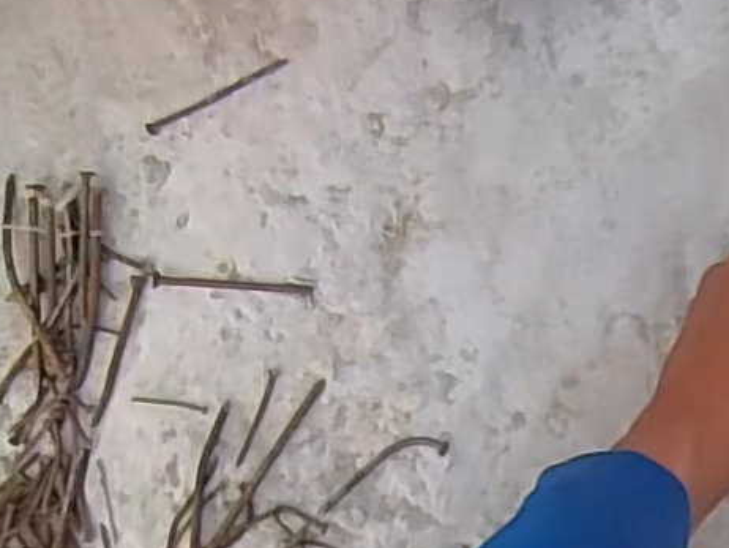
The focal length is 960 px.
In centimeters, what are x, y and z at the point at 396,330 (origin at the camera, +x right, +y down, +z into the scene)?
(1.5, 2.7, 44.7)

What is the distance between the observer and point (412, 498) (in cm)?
44.0

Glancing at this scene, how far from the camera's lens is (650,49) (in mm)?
446

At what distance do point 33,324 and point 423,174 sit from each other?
0.198 meters

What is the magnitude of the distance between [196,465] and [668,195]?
0.823 ft

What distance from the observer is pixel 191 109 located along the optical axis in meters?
0.457

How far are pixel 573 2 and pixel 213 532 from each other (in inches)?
11.72

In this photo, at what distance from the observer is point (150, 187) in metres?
0.460

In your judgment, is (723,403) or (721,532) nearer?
(723,403)

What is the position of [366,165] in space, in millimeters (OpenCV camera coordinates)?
(1, -51, 453)

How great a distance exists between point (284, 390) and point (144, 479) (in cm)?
7.9

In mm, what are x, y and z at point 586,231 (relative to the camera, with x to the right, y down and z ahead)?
(101, -19, 441)

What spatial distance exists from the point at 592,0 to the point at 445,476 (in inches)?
9.08

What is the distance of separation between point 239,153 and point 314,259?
0.202 ft

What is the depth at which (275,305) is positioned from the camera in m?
0.451

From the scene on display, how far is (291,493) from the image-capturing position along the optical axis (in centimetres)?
44.6

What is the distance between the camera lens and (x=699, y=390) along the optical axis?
34.7 centimetres

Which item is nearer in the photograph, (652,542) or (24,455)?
(652,542)

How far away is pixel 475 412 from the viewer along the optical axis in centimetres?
44.0

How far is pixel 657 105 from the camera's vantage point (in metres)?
0.443

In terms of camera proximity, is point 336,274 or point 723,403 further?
point 336,274
